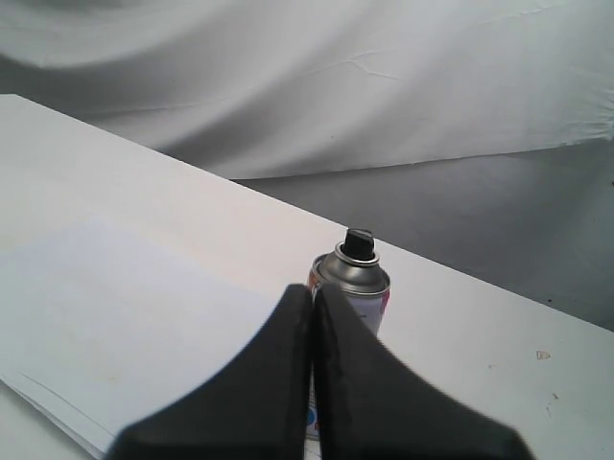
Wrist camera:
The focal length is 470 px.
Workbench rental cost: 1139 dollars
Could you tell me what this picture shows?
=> A metal can with a black top stands on a pale table beside a white sheet, with light cloth hanging behind and a dark gripper in front.
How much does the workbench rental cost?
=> The workbench rental costs 1139 dollars.
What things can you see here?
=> A metal can, a white sheet, a pale table, hanging cloth, a dark gripper
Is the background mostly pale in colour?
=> Yes, mostly pale
what is distance of the can @ <354, 280> to the camera
Give it in meters.
=> 0.334
